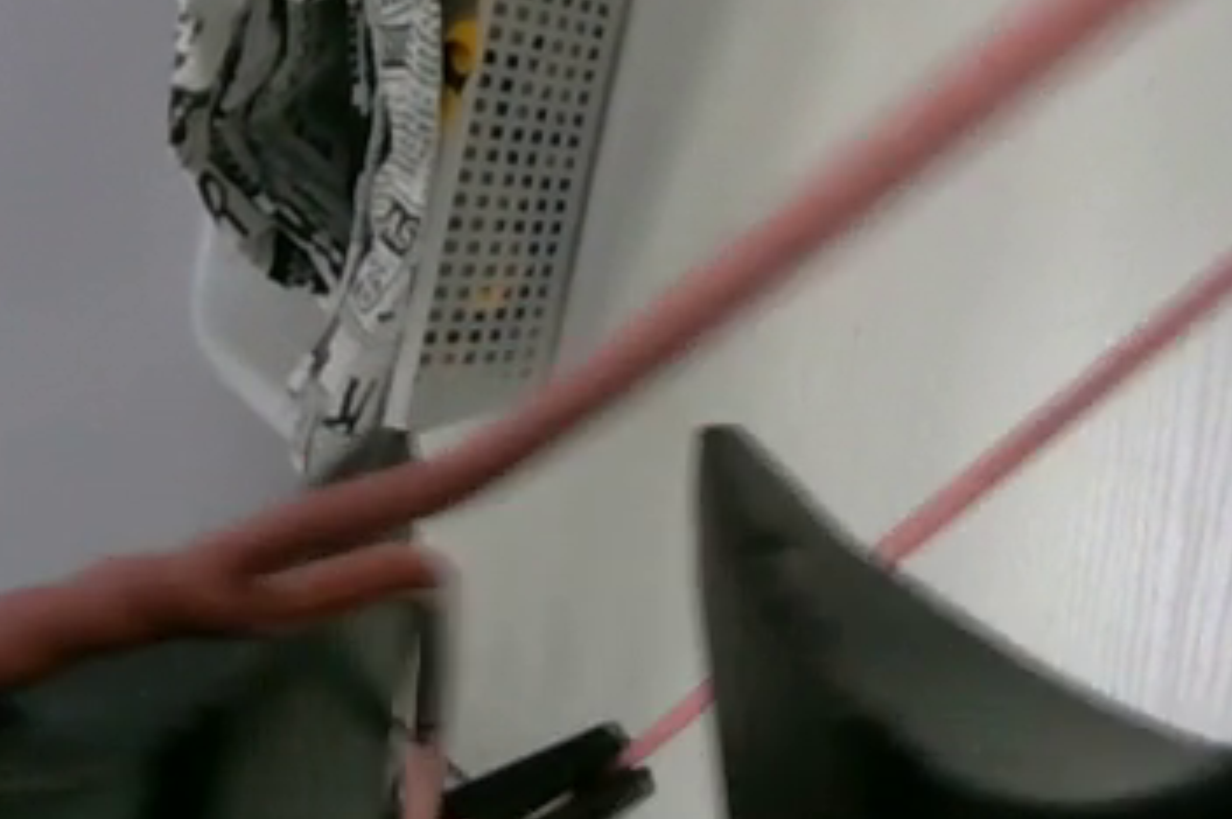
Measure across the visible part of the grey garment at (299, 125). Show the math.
True size: about 10.3 cm
Edges: (173, 116), (435, 136)
Size in pixels = sqrt((435 - 173)^2 + (136 - 116)^2) = 263 px
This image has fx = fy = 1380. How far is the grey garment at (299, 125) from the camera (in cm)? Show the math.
Distance from the camera = focal length * true size / size in pixels = 1380 * 10.3 / 263 = 54.0 cm
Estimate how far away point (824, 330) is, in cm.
53.9
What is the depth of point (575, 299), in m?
0.670
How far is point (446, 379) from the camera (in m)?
0.615
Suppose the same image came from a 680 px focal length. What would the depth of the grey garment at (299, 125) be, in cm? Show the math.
Distance from the camera = focal length * true size / size in pixels = 680 * 10.3 / 263 = 26.6 cm
